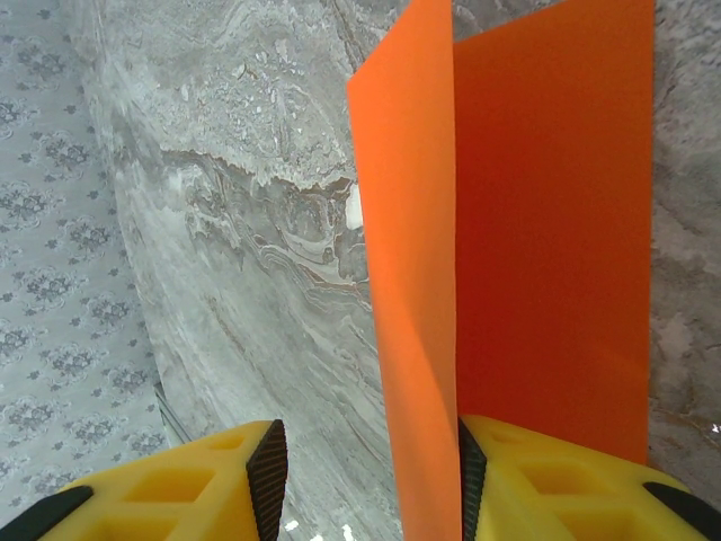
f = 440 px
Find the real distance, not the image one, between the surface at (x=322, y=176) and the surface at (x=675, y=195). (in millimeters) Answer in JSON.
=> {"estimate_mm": 124}
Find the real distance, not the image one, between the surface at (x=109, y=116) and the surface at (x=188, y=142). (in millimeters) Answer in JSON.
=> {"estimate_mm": 240}
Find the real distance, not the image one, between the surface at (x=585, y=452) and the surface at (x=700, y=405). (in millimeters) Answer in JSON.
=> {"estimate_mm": 40}
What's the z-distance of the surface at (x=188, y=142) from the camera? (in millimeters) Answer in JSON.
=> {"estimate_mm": 293}
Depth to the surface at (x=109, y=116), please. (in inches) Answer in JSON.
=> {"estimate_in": 18.2}
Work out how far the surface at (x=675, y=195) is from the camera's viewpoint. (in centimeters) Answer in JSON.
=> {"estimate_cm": 8.5}
